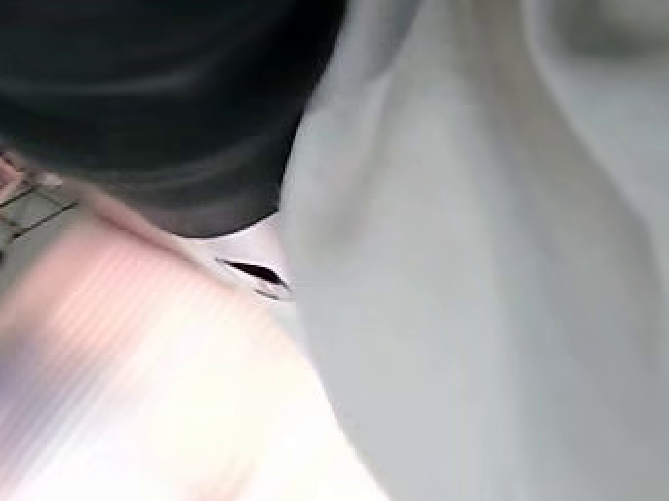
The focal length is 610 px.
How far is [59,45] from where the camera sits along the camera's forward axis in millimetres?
86

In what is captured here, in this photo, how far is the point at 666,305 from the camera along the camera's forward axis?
74 mm

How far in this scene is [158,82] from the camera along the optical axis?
0.298ft

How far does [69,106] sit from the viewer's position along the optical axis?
96mm

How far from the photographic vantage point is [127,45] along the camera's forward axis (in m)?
0.09
